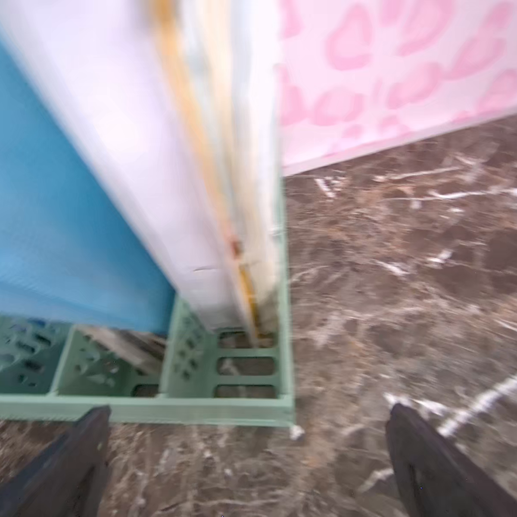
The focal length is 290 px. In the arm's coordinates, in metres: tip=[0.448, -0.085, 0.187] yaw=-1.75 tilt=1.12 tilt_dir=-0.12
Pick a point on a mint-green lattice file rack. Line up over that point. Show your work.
Mint-green lattice file rack: at (157, 407)
Going straight down, the gripper lands at: (274, 464)
Error right in the image ≈ -0.073 m
Error up in the image ≈ 0.026 m
Image right, in the arm's axes = (cos(yaw), sin(yaw)) = (cos(-1.75), sin(-1.75)) = (-0.178, -0.984)
Image up, in the arm's axes = (-sin(yaw), cos(yaw)) = (0.984, -0.178)
Move = error right × image right + error up × image up = -0.073 × (-0.178, -0.984) + 0.026 × (0.984, -0.178) = (0.039, 0.067) m
New position = tip + move = (0.448, -0.085) + (0.039, 0.067) = (0.487, -0.018) m
Length of the move = √(0.039² + 0.067²) = 0.078 m
Lined up before moving (within 0.02 m)? 0.078 ≥ 0.02, so no
